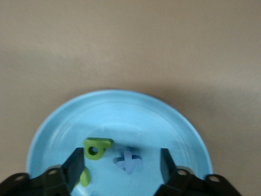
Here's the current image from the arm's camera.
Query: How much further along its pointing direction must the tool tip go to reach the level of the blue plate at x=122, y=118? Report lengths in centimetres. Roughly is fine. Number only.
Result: 2
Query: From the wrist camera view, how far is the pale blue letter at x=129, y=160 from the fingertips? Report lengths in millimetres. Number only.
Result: 18
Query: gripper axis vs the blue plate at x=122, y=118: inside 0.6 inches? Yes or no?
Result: no
